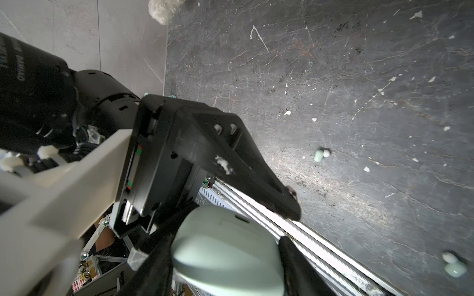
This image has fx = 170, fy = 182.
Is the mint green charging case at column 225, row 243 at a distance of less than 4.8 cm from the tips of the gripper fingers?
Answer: Yes.
